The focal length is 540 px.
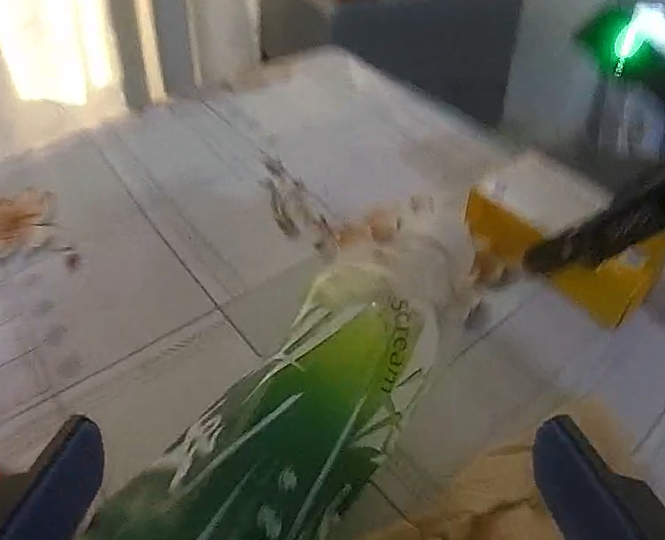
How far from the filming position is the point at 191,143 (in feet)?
1.274

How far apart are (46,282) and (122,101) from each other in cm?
78.9

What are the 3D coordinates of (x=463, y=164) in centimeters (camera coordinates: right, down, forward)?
(9.6, -7.8, 38.7)

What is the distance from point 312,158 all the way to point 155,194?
11.2cm

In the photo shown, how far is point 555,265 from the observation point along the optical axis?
27.2 cm

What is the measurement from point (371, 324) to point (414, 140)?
247 millimetres

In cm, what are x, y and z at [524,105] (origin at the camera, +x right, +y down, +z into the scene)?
(53.2, -45.4, 138.9)

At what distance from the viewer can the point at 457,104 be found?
1.206 meters

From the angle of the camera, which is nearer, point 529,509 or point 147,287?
point 529,509

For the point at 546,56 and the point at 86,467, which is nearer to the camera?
the point at 86,467

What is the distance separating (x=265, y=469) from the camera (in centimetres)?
15.3

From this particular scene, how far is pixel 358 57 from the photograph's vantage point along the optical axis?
96.2 centimetres

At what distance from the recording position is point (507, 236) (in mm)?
314

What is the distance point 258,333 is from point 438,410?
0.097 metres

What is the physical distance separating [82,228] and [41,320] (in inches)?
2.98

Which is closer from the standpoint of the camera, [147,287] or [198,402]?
[198,402]

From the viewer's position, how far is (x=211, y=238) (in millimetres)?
320

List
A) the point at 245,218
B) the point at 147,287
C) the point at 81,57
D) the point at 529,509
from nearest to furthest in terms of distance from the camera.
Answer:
the point at 529,509, the point at 147,287, the point at 245,218, the point at 81,57

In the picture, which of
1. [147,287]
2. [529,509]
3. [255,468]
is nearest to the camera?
[255,468]

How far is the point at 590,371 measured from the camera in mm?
260

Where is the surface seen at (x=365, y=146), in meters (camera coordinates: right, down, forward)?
(0.024, -0.092, 0.395)

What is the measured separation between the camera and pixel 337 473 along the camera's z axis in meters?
0.165

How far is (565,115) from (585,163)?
0.149 m
